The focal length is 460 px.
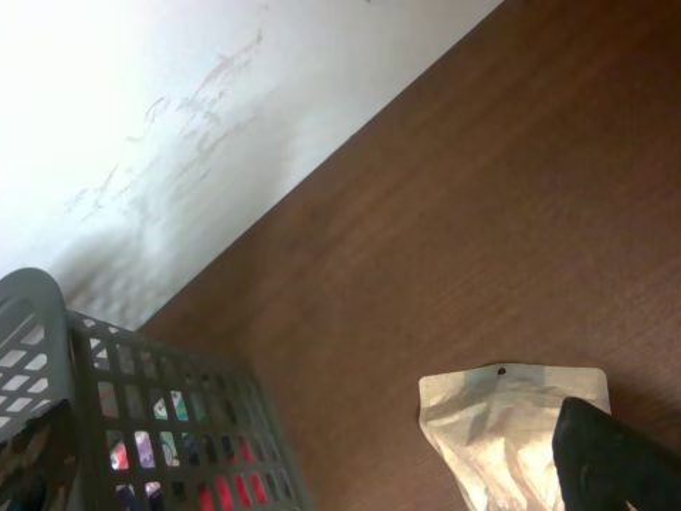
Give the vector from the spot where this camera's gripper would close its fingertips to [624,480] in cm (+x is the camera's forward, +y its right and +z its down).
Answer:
(-2.1, 4.9, 0.1)

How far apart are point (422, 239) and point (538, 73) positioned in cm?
20.5

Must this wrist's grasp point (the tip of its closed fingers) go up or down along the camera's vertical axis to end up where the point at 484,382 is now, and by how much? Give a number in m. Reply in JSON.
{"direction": "down", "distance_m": 0.075}

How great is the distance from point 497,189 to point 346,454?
0.300 meters

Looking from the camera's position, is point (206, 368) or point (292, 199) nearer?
point (206, 368)

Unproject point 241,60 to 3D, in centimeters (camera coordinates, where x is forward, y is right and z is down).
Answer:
(42.3, -9.2, -18.2)

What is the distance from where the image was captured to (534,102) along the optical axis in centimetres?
46.6

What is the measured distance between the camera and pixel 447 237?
0.469m

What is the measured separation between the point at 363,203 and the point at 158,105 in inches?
9.39

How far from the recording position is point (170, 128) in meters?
0.441

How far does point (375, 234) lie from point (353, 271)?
0.154ft

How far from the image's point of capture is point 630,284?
38.2 centimetres

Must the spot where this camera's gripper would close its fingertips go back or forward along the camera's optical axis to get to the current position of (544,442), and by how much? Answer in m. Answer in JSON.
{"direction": "forward", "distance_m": 0.237}

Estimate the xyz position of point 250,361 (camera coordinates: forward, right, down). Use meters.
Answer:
(0.541, -0.107, 0.125)

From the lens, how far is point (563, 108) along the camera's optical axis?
45.0 centimetres

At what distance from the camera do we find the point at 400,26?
0.479 metres

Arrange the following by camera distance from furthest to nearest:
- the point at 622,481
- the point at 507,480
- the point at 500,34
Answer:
1. the point at 500,34
2. the point at 507,480
3. the point at 622,481

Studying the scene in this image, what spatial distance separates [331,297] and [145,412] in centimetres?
24.2

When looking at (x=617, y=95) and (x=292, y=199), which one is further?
(x=292, y=199)

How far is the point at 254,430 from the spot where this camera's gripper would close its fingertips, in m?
0.379

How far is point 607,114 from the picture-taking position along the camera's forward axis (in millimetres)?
429

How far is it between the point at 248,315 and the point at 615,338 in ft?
1.252

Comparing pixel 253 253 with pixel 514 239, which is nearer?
pixel 514 239

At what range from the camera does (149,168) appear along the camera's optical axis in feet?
1.521

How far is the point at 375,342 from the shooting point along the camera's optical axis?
0.473m

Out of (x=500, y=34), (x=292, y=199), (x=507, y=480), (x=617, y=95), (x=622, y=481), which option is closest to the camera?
(x=622, y=481)

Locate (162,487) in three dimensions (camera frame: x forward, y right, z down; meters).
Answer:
(0.282, -0.112, 0.145)
